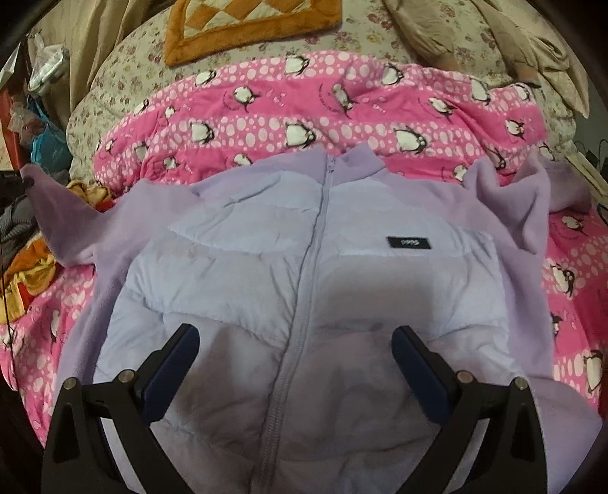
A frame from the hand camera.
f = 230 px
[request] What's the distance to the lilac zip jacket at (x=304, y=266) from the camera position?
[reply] 18.3 centimetres.
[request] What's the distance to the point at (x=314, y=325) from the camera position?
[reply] 14.0 centimetres.
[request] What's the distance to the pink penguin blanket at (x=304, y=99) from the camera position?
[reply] 31.4 centimetres.
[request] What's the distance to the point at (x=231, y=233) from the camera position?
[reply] 22.6 centimetres.
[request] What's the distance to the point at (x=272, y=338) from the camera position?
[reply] 13.5 centimetres.
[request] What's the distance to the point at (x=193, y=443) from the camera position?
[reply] 8.6 centimetres.
